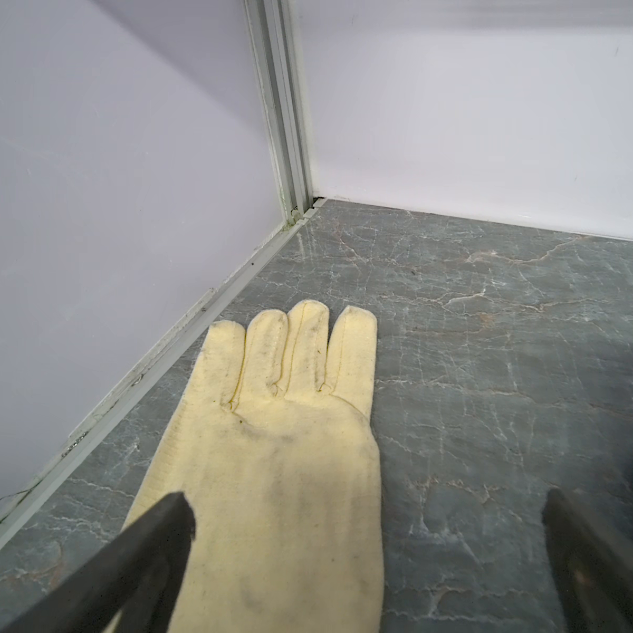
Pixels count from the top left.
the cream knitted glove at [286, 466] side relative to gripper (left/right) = left
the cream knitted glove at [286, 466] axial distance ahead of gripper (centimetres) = 8
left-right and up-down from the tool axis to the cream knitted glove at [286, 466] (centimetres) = left 4, down 8
